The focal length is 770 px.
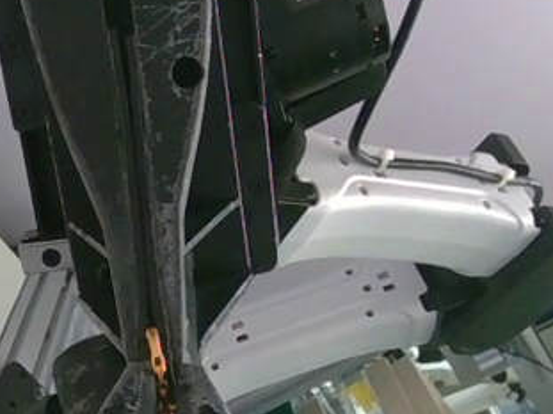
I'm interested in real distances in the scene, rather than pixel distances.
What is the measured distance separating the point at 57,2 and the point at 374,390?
0.87 metres

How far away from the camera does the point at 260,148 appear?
0.23 m

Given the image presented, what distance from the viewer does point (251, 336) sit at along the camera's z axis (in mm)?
513

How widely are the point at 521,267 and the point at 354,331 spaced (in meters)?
0.11

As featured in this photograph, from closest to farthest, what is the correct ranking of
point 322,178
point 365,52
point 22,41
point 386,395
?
point 22,41, point 365,52, point 322,178, point 386,395

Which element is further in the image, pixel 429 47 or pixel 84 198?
pixel 429 47

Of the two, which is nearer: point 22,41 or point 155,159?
point 155,159

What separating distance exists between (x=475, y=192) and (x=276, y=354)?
162mm

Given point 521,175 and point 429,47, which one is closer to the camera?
point 521,175

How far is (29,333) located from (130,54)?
53.8cm

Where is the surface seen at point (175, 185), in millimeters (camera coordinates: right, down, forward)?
(-24, -5, 175)

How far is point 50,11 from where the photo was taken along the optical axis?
192mm

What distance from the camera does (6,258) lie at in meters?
0.73

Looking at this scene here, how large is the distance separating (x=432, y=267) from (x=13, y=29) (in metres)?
0.38

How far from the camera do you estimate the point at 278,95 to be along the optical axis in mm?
296

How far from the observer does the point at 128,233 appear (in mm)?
167

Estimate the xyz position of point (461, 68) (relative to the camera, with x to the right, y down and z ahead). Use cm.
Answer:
(17.2, -12.9, 77.3)

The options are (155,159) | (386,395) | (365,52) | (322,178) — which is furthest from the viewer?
(386,395)

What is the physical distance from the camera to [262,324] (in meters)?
0.52

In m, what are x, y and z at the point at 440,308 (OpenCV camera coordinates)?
(0.107, 0.069, 0.522)

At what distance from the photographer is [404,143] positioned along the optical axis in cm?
80.1

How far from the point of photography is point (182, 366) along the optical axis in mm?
144
